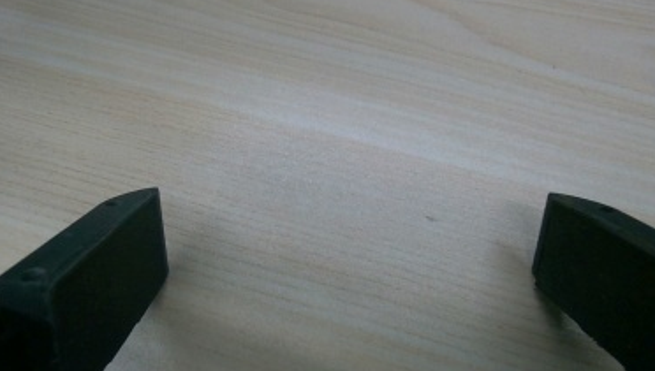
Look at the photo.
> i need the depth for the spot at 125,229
The depth is 0.04 m.
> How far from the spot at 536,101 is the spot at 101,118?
About 0.07 m apart.
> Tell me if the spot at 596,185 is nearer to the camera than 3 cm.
No.
